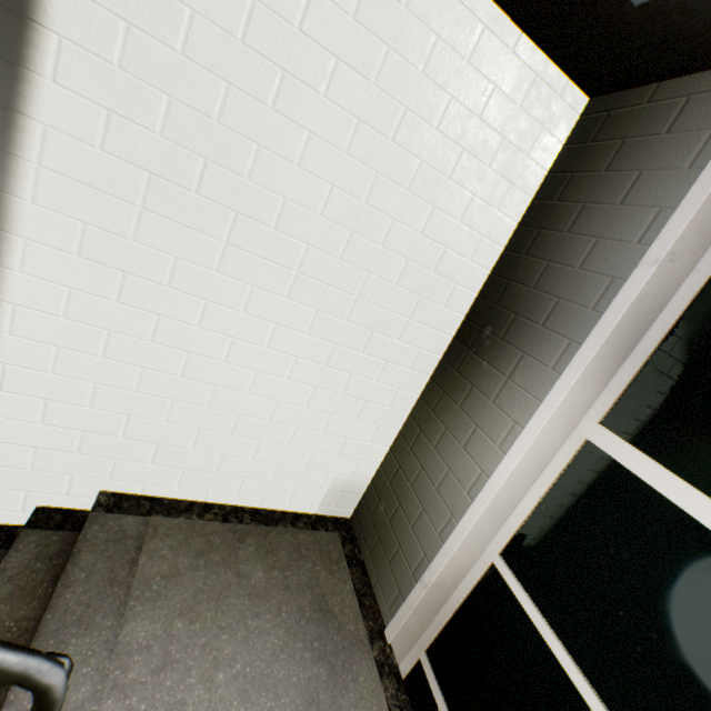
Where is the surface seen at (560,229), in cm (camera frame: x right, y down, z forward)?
(115, -71, 200)

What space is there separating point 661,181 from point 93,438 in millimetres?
3233

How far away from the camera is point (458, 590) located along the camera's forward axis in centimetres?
208

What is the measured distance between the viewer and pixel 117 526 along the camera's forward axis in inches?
83.0

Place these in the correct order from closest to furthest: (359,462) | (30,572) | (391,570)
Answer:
(30,572) < (391,570) < (359,462)

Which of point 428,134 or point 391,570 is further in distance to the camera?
point 391,570

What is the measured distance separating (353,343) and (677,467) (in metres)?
1.67

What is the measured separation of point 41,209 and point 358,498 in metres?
2.71

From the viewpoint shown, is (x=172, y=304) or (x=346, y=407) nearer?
(x=172, y=304)

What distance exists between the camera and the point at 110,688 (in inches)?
58.9

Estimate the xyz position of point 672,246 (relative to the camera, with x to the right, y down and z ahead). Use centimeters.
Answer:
(131, -45, 147)

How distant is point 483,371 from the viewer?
7.18 ft

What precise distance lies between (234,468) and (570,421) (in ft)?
6.86

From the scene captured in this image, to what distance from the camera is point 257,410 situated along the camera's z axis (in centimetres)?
234

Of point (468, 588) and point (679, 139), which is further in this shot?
point (468, 588)

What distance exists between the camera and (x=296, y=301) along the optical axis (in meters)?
2.11

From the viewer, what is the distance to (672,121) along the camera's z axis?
163 cm

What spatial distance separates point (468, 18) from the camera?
1752 millimetres

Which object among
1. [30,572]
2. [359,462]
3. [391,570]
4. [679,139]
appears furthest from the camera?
[359,462]

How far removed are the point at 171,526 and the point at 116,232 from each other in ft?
5.77

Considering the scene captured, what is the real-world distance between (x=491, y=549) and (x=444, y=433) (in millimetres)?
686

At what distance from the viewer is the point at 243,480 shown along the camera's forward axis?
2.55m

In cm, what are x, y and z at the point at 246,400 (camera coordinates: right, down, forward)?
(-71, 29, 229)
